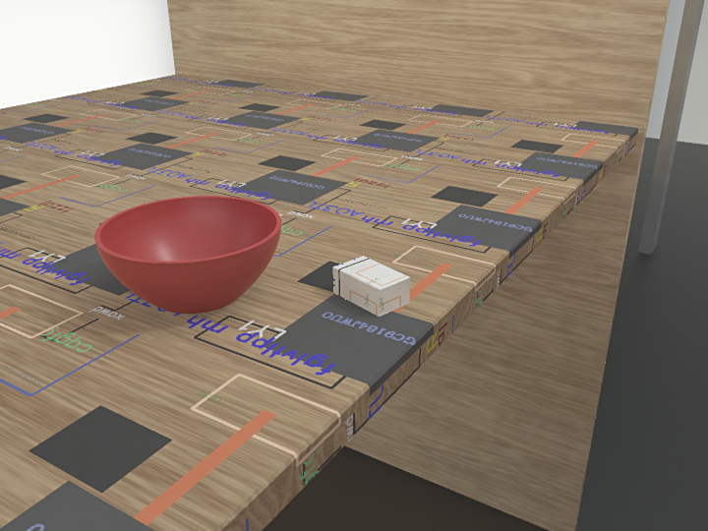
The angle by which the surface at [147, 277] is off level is 73 deg.
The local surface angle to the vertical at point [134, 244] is 29 deg.
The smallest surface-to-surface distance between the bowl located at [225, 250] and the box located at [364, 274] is 5 cm.
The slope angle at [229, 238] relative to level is 56 deg.
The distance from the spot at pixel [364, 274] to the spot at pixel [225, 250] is 14 cm.
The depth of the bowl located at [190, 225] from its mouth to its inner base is 6 cm.
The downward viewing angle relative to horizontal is 25 deg.
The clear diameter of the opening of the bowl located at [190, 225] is 14 cm.
